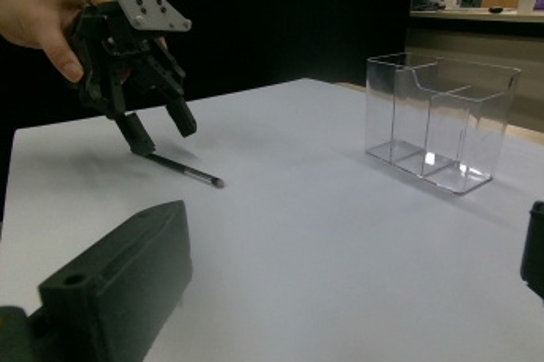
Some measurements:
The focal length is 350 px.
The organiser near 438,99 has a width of thirteen centimetres.
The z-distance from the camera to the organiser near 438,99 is twenty-eight centimetres.
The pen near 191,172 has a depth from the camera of thirty-four centimetres.
